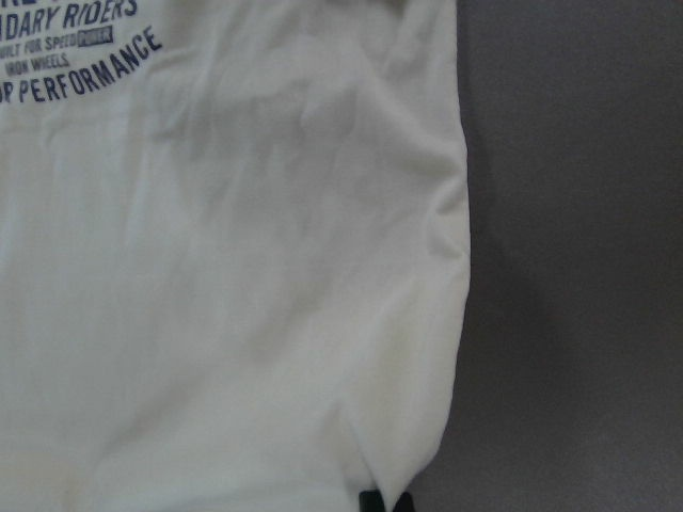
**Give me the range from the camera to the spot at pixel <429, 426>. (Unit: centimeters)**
~16.3 cm

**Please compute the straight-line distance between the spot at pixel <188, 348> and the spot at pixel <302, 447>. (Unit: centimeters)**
~7.0 cm

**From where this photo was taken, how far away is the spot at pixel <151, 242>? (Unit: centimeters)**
~22.3 cm

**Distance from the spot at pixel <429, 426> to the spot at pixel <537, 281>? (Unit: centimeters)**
~7.1 cm

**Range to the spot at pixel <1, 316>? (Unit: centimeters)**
~24.5 cm

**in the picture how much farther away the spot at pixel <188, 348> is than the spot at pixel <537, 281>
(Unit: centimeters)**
~3.2 cm

